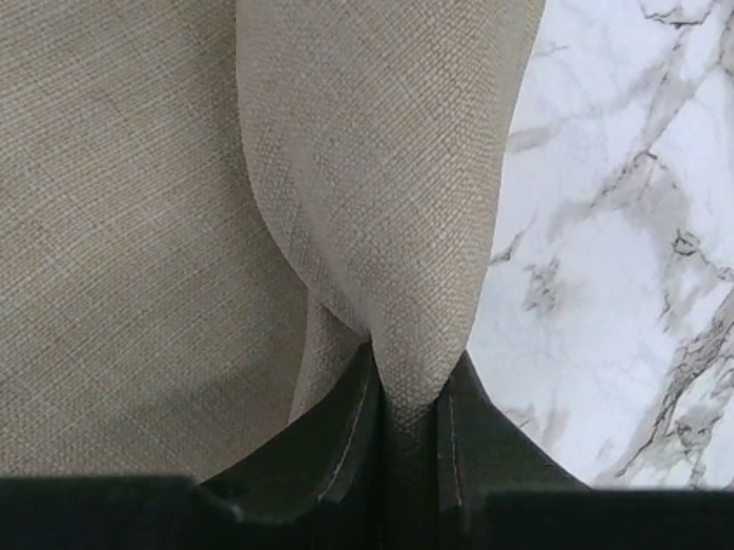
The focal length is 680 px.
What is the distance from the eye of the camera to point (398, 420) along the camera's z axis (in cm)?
11.2

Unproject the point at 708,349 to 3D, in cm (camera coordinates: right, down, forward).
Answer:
(12.2, 2.7, 22.9)

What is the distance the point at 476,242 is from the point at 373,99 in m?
0.029

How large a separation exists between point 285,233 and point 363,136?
0.028 meters

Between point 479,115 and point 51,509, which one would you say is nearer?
point 51,509

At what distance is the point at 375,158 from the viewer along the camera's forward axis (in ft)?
0.363

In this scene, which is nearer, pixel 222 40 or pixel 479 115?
pixel 479 115

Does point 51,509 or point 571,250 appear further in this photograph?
point 571,250

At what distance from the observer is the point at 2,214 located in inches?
4.82

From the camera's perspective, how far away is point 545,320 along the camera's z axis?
0.188m

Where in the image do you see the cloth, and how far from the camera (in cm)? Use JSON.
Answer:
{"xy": [146, 146], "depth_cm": 13.1}

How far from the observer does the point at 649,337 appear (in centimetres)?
21.2

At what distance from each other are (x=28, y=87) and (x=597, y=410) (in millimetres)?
173

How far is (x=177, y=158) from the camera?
13.4 centimetres

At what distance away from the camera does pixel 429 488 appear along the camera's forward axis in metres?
0.110

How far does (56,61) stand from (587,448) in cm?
17.6

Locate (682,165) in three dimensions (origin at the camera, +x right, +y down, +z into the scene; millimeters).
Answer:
(98, -34, 202)

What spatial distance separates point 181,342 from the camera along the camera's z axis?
14.2 cm
